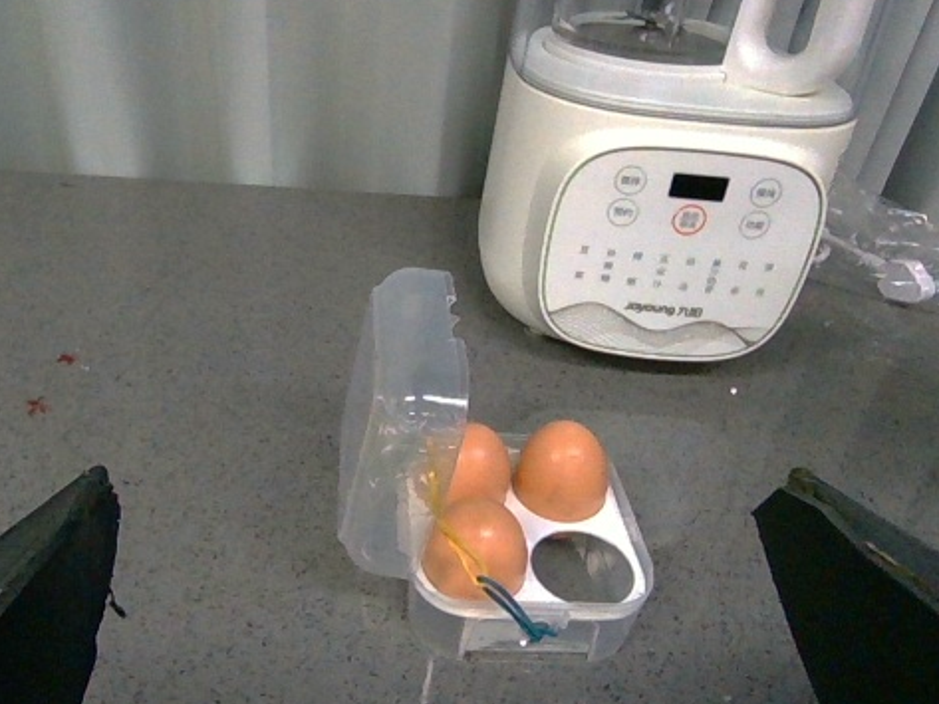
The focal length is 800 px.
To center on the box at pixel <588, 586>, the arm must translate right.
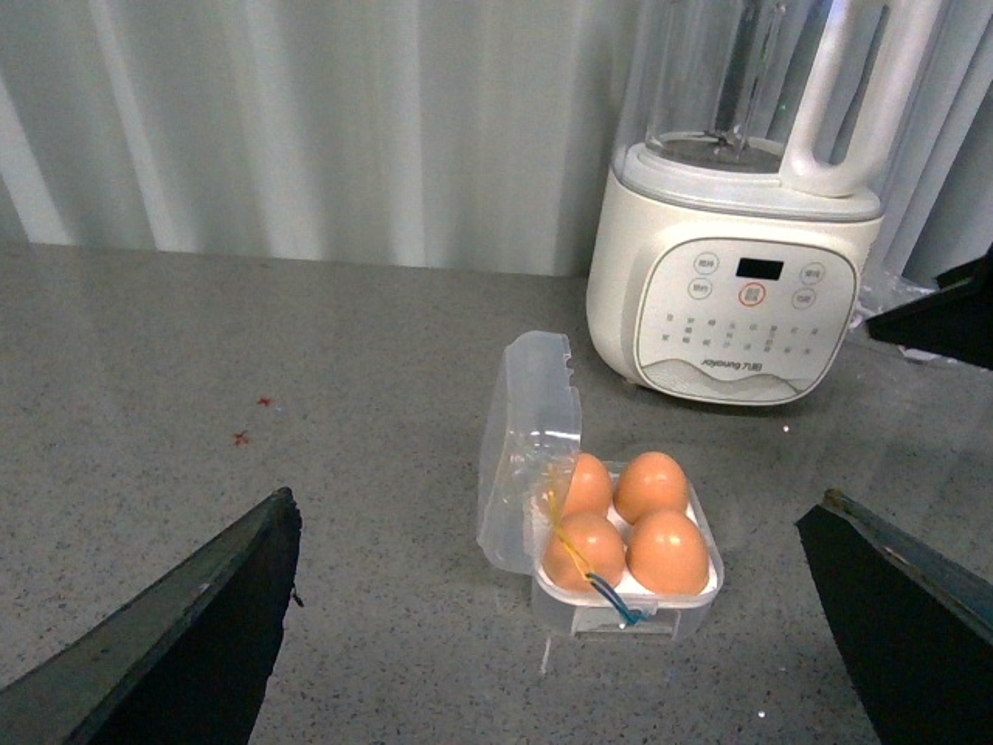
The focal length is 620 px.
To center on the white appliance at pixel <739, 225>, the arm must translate right.
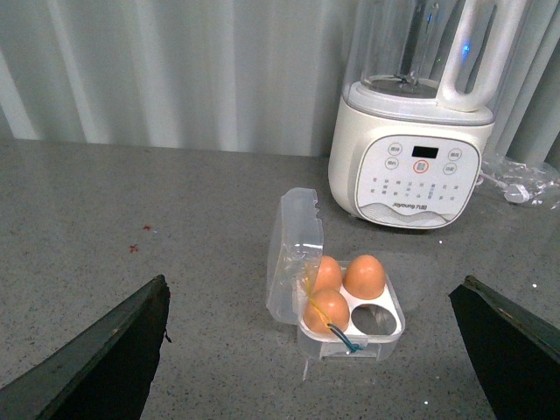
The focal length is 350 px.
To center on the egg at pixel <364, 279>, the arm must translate right.
